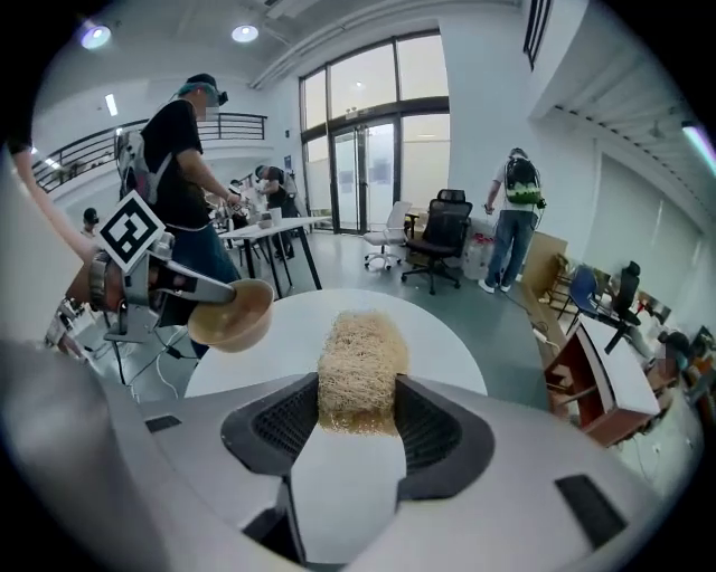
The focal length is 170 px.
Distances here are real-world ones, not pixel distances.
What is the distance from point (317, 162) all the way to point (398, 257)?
3.111 m

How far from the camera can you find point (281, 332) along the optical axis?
33.0 cm

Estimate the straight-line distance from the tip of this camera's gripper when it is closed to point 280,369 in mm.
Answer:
212

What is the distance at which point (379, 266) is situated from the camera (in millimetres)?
2246

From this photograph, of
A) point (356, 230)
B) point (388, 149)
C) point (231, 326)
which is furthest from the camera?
point (356, 230)

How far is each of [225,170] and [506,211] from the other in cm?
555.3

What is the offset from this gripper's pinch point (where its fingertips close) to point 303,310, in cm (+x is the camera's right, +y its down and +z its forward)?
(-12.5, -0.3, 28.6)

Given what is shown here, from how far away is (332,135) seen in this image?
284.3 cm

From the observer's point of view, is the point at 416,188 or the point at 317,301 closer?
the point at 317,301

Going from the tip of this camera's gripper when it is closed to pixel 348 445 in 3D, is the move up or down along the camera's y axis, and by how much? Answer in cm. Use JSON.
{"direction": "down", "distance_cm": 13.8}

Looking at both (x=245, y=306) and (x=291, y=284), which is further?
(x=291, y=284)

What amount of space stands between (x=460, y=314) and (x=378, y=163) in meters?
3.010

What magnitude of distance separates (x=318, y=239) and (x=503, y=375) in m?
3.718

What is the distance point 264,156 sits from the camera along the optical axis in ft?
10.993

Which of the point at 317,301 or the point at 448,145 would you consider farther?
the point at 448,145

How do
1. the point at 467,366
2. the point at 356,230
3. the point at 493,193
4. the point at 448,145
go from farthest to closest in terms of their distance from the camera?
the point at 356,230 > the point at 448,145 > the point at 493,193 > the point at 467,366

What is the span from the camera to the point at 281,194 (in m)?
1.973

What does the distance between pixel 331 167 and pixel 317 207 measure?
3.477 feet

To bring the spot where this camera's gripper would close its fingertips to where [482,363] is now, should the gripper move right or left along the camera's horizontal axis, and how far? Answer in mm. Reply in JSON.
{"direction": "right", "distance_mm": 830}

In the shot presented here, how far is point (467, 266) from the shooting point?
6.290ft

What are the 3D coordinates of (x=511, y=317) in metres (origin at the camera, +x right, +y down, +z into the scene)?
(1.433, 0.270, 1.248)

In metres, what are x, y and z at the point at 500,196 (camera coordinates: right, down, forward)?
(1.960, -1.289, 1.743)

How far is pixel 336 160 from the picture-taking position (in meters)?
3.114

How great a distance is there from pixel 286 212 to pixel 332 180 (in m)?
1.806

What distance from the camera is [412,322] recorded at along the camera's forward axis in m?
0.355

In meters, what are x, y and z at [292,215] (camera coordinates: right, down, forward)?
(-0.960, -1.075, 2.238)

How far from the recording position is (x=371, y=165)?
9.309ft
